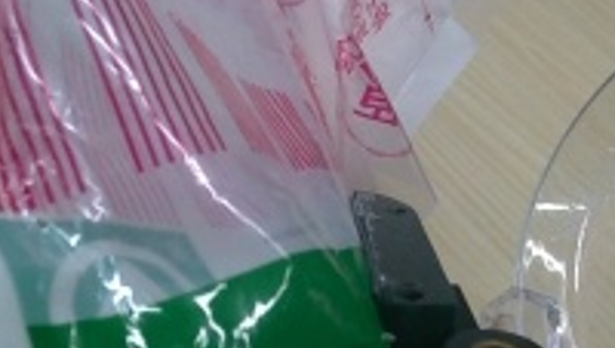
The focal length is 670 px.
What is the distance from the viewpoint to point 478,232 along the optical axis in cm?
30.0

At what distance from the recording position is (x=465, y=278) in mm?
280

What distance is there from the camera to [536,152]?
351mm

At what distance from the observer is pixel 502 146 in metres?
0.347

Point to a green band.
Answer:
[179,346]

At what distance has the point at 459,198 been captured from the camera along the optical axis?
0.311 meters

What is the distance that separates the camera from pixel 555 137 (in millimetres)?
364

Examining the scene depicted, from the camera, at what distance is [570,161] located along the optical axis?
0.143 meters
